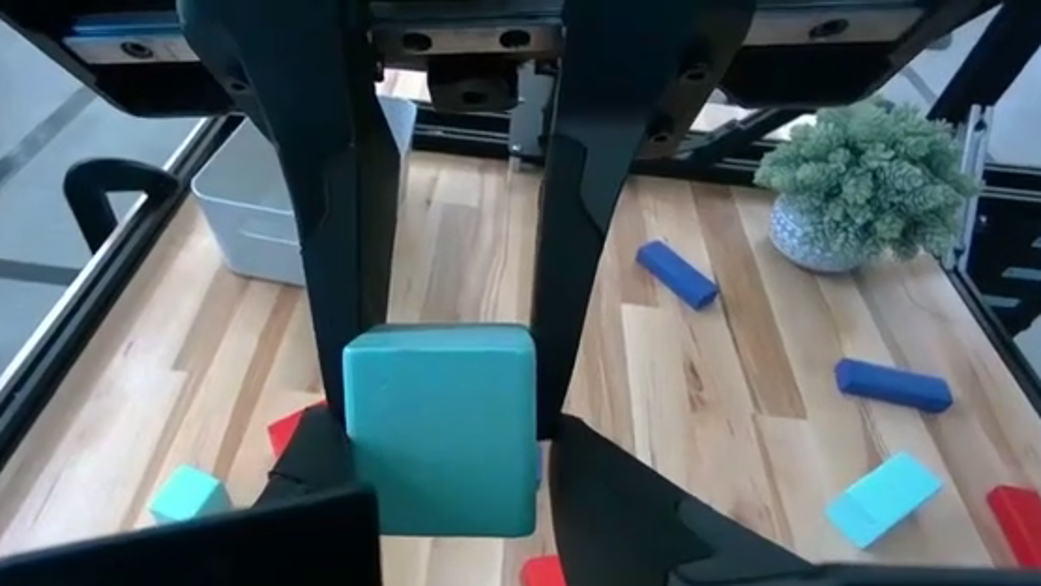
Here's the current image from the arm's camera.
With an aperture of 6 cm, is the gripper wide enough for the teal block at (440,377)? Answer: Yes.
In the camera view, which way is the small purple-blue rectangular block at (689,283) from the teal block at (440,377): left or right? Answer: Right.
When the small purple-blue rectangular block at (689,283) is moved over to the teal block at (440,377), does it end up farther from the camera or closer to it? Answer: Closer.
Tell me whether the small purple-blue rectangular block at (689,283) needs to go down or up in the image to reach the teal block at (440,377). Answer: Down.
